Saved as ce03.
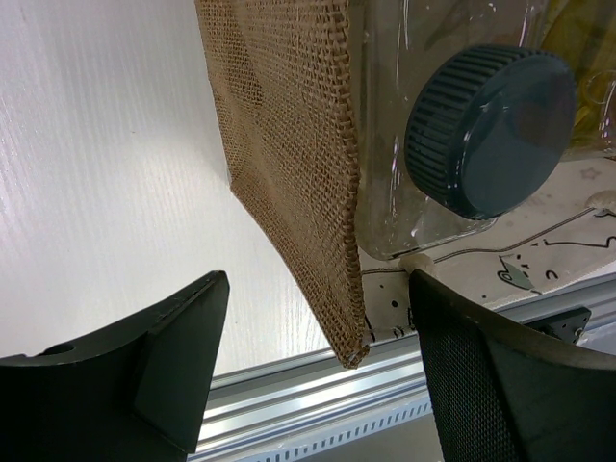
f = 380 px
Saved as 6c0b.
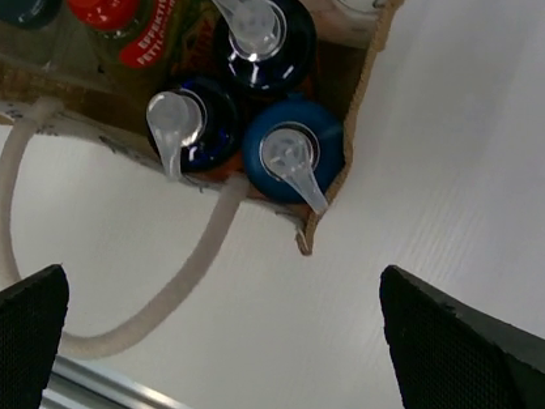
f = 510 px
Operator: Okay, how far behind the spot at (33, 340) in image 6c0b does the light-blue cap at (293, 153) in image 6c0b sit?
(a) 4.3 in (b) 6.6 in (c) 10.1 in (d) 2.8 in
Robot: (a) 4.3 in
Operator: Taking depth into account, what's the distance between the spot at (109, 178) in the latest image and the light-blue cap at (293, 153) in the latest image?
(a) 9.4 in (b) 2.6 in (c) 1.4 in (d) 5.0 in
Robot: (a) 9.4 in
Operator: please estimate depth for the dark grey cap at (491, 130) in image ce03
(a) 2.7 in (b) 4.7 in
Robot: (a) 2.7 in
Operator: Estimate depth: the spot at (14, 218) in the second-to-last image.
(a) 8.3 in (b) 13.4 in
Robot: (a) 8.3 in
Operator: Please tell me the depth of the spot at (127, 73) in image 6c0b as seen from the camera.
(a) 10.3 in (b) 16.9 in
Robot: (a) 10.3 in
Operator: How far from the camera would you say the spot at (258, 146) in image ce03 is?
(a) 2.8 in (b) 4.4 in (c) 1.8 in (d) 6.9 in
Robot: (d) 6.9 in
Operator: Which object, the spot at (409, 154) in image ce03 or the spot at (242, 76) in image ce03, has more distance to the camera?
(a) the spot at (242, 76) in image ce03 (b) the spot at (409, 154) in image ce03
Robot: (a) the spot at (242, 76) in image ce03
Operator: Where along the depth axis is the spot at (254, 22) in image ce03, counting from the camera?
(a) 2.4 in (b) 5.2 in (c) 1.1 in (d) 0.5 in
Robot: (b) 5.2 in
